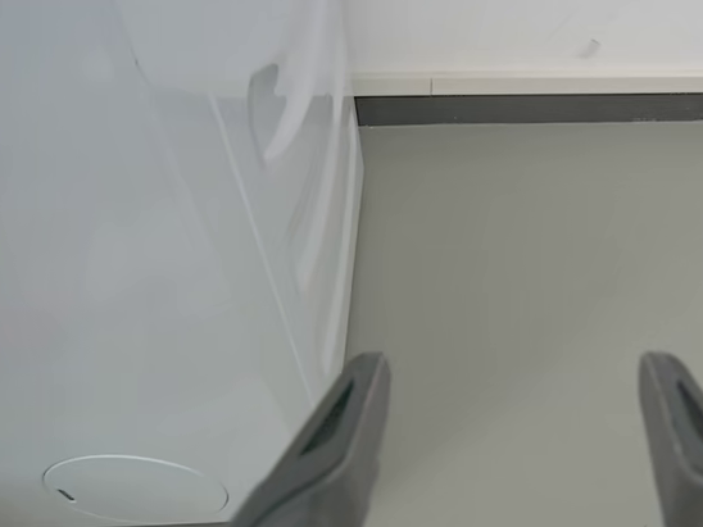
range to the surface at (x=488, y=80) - 86.4cm
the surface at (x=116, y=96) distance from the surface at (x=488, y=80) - 69.8cm
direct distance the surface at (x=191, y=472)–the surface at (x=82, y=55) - 28.6cm
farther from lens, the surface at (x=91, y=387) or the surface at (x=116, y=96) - the surface at (x=91, y=387)
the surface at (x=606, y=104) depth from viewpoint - 86.1cm
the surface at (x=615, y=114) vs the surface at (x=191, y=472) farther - the surface at (x=615, y=114)
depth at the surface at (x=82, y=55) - 23.6cm
